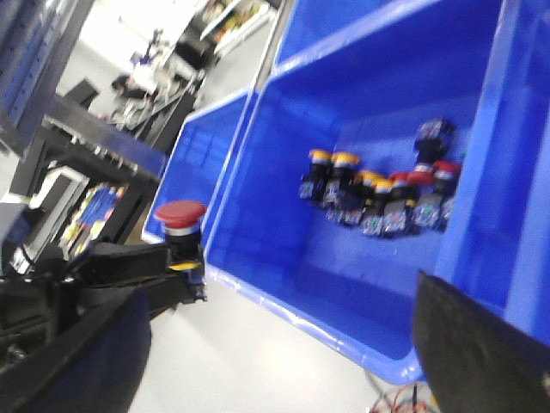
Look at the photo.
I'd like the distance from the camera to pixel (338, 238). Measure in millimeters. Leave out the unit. 631
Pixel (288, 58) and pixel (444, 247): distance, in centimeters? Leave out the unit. 48.6
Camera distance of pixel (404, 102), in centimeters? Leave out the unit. 58.5
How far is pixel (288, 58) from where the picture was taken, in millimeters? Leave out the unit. 680
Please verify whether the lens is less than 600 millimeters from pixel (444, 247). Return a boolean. true
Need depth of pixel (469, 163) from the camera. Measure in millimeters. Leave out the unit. 284
